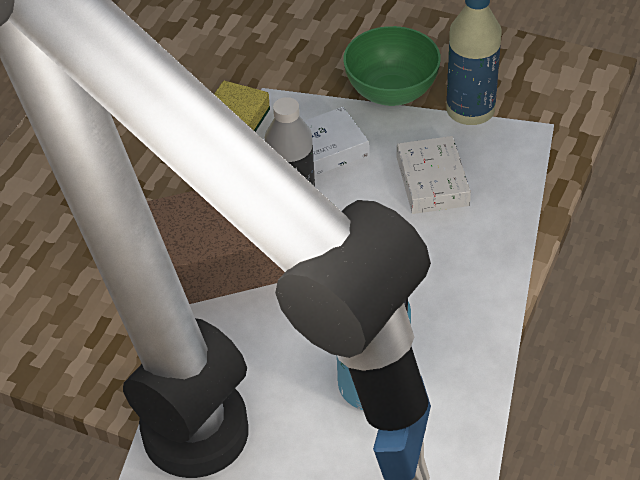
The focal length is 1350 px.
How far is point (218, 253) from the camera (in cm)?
153.4
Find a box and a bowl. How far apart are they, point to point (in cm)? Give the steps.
Box: pixel (336, 140), depth ≈ 171.1 cm
Bowl: pixel (392, 64), depth ≈ 182.7 cm
Gap in the image plane ≈ 13.6 cm
Depth gap = 182.7 - 171.1 = 11.6 cm
Distance = √(gap in the image plane² + depth gap²) = √(13.6² + 11.6²) = 17.9 cm
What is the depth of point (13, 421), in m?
2.490
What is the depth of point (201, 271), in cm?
154.2
